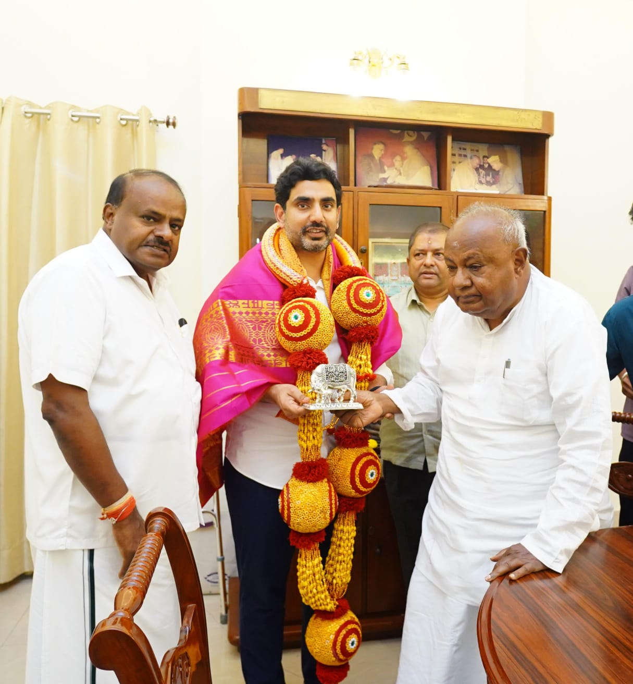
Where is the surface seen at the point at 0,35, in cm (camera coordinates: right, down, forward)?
(-166, -161, 300)

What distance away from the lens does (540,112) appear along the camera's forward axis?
10.0ft

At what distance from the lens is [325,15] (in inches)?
128

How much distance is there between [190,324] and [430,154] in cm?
167

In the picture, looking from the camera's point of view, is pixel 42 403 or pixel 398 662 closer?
pixel 42 403

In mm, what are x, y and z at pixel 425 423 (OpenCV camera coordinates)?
(433, 322, 2266)

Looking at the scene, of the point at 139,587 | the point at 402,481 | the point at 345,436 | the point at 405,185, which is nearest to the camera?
the point at 139,587

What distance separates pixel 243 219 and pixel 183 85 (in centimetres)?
103

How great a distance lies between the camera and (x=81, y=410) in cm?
133

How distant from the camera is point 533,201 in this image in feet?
10.1

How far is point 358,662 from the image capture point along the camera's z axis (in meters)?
2.42

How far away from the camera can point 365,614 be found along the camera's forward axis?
2598 mm

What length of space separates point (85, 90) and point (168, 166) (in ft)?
1.88

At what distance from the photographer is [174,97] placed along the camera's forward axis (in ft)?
10.5

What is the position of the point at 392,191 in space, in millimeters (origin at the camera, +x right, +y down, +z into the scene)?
(390, -770, 2922)

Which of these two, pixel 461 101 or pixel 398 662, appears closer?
pixel 398 662

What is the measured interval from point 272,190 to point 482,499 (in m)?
1.83

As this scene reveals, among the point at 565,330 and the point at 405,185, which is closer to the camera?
the point at 565,330

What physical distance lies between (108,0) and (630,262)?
352cm

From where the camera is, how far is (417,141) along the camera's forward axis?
10.3ft

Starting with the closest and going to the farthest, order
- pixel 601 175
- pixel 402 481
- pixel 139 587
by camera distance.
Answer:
pixel 139 587, pixel 402 481, pixel 601 175

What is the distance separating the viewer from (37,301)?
1.38 metres

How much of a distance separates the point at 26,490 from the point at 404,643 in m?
1.13
